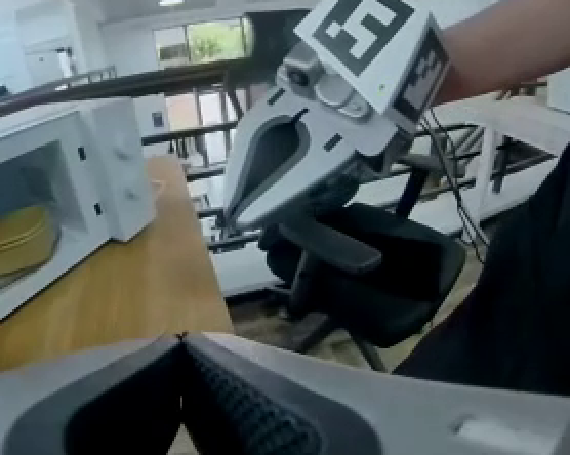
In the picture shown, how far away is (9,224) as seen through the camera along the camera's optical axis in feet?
1.208

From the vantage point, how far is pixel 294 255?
1.016 m

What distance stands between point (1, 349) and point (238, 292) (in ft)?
3.651

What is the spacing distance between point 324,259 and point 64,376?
63.5 cm

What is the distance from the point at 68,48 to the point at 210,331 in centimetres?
501.4

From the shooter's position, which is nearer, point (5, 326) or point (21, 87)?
point (5, 326)

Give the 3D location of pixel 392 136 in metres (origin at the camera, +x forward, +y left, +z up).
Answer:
(0.199, -0.071, 0.056)

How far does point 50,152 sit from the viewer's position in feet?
1.243

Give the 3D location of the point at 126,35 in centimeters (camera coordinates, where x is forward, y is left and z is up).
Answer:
(407.7, 251.9, 323.7)

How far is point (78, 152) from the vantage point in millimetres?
400

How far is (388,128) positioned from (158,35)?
566.2 cm

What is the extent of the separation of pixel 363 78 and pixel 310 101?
56 millimetres

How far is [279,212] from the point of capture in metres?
0.230

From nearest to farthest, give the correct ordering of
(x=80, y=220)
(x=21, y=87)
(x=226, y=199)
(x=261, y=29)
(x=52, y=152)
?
(x=226, y=199) → (x=52, y=152) → (x=80, y=220) → (x=261, y=29) → (x=21, y=87)

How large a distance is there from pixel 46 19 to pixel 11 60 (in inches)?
32.75

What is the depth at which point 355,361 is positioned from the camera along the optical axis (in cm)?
117.4

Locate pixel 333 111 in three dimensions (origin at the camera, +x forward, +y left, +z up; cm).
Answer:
(21.5, -3.7, 8.0)

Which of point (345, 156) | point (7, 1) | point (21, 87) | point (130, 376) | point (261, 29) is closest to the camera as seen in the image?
point (130, 376)

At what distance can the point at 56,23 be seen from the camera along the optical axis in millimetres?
2996

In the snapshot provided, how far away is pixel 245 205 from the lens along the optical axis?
23.6 centimetres

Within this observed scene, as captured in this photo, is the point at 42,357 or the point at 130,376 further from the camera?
the point at 42,357

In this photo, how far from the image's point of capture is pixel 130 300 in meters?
0.416

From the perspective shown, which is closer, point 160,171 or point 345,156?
point 345,156
